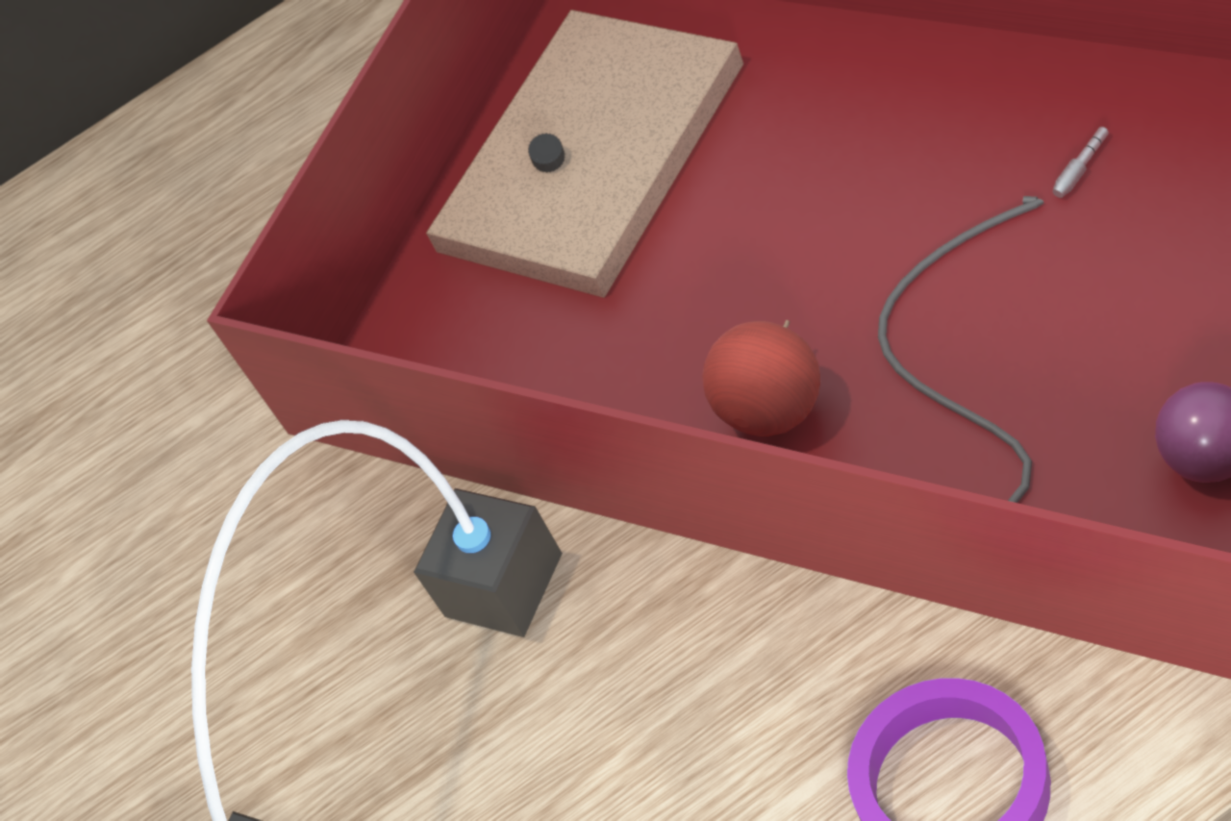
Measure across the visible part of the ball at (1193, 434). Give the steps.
Real size ≈ 4.9 cm
Edge pixels: (1193, 384), (1193, 480)
Size in the image = 480 - 384 = 96 px
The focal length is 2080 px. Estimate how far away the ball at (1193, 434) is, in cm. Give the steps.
Distance = focal length * real size / size in the image = 2080 * 4.9 / 96 = 106.2 cm
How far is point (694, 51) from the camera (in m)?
1.34
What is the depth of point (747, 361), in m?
1.14
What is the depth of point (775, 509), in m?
1.09
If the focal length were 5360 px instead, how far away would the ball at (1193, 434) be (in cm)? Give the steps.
Distance = focal length * real size / size in the image = 5360 * 4.9 / 96 = 273.6 cm
